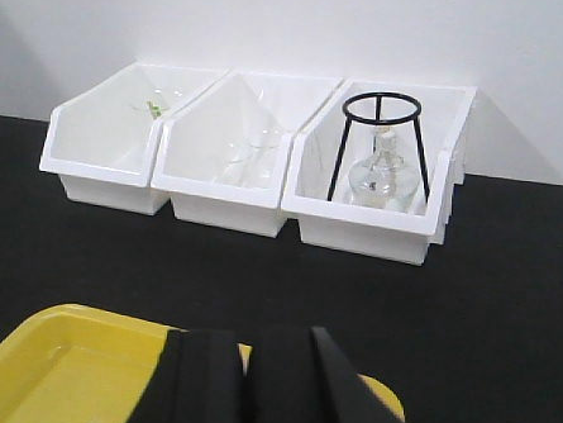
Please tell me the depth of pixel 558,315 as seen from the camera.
approximately 23 inches
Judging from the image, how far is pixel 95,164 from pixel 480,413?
approximately 22 inches
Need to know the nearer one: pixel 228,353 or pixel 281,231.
pixel 228,353
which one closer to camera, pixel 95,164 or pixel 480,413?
pixel 480,413
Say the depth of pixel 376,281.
approximately 25 inches
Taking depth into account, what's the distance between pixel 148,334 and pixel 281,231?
approximately 9 inches
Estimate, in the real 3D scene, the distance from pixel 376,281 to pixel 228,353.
approximately 21 inches
